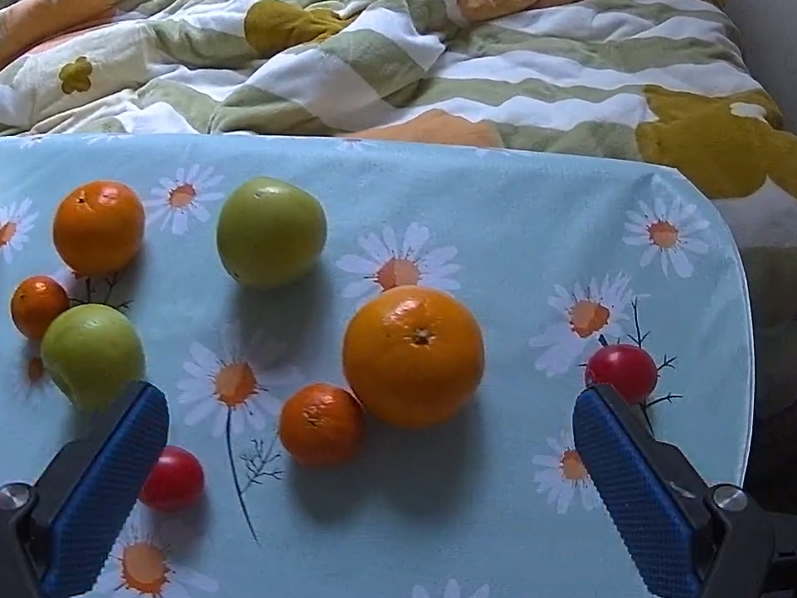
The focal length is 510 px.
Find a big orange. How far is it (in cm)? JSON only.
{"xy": [412, 355], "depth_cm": 18.6}
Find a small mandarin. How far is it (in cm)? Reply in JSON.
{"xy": [320, 425], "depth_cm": 19.2}
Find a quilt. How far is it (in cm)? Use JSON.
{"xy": [366, 38], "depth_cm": 57.1}
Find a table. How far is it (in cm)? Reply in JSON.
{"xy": [531, 554], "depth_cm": 17.7}
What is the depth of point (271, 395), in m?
0.230
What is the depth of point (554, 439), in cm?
20.4
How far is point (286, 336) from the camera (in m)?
0.247
